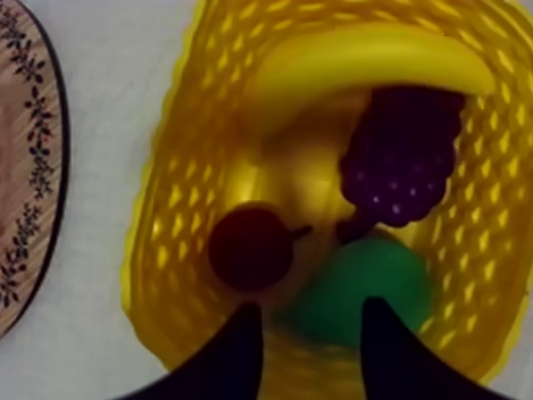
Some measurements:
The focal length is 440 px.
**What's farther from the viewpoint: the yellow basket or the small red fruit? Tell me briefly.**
My answer is the small red fruit.

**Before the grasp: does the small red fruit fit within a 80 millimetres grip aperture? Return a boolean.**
True

